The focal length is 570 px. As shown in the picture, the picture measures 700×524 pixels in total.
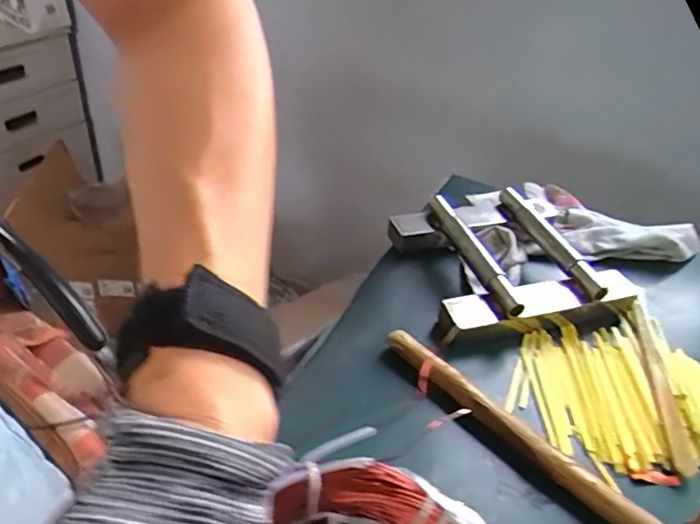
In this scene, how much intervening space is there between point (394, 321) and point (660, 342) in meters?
0.258

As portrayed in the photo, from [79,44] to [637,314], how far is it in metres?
1.485

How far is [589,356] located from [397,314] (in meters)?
0.182

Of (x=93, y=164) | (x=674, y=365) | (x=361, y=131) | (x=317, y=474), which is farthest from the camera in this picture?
(x=93, y=164)

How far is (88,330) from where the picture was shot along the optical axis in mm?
663

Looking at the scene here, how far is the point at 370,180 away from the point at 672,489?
3.603 ft

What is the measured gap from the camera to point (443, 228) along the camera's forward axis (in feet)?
1.991

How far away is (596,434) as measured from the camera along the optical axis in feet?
1.504

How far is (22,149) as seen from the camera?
146.8 cm

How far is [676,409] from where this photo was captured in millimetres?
488

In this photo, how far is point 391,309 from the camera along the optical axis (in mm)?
559

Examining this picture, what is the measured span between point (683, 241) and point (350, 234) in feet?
3.114

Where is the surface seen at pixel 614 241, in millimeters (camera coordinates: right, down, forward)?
(313, -24, 672)

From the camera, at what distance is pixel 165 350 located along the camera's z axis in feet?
0.581

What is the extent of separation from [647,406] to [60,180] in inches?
58.19

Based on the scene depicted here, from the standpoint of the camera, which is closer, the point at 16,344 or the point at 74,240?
the point at 16,344

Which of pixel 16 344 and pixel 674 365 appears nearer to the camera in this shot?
pixel 674 365

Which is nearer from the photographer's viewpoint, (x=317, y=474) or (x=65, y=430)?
(x=317, y=474)

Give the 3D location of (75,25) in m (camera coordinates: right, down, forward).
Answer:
(-0.697, -0.601, 1.441)

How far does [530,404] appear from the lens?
481 millimetres

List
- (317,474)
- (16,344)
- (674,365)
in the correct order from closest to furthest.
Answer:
(317,474), (674,365), (16,344)

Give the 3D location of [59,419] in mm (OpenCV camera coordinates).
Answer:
(-323, 176, 631)

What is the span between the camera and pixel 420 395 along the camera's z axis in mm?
480
